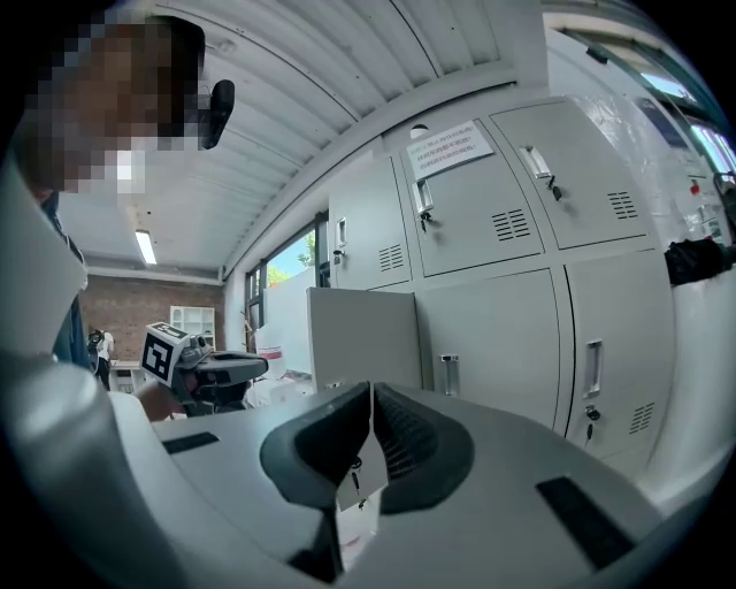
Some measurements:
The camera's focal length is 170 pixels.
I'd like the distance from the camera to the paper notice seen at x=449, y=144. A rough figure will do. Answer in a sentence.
The paper notice seen at x=449, y=144 lies at roughly 15 in from the camera.
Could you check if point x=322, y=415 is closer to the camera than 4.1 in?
yes
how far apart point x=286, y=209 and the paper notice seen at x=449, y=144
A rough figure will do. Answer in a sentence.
Between point x=286, y=209 and the paper notice seen at x=449, y=144, the distance is 79 in.
